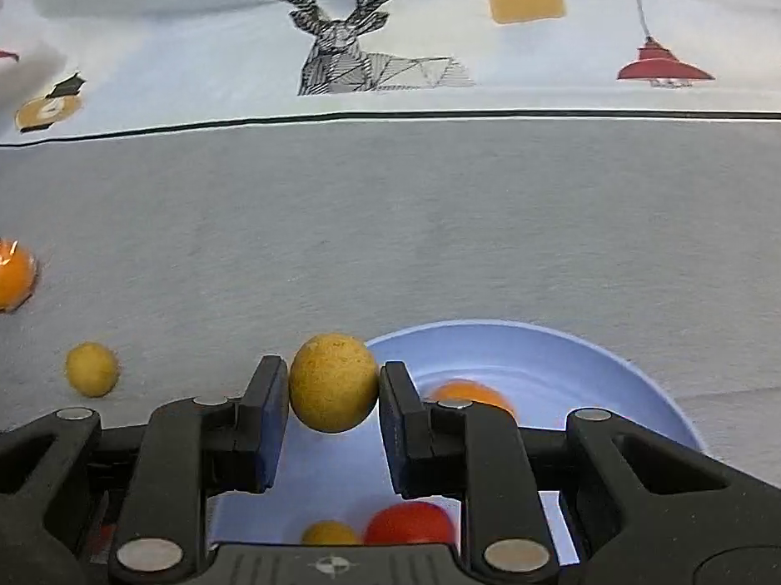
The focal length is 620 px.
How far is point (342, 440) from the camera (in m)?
0.26
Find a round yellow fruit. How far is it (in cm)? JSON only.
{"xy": [333, 374], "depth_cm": 13.8}
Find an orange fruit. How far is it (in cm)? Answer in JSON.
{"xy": [0, 276], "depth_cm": 31.3}
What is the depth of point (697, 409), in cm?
24.6
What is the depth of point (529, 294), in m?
0.31
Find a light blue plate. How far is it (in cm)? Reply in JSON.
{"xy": [333, 476], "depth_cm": 24.9}
